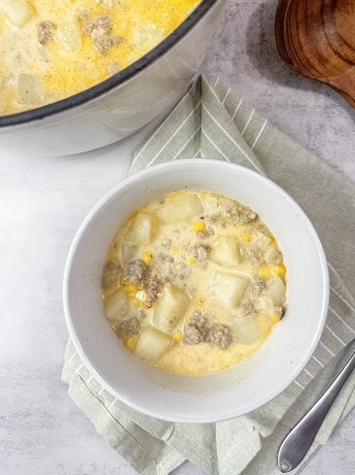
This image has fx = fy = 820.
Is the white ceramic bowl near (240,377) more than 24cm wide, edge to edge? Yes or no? No.
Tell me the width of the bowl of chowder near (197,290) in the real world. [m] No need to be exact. Roughly 0.15m.
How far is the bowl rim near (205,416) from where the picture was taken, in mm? Roughly 454mm.
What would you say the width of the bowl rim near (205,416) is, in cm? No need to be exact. Roughly 15cm.
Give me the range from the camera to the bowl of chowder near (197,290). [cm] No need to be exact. Roughly 48cm.
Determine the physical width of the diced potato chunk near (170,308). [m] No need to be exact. Roughly 0.02m.
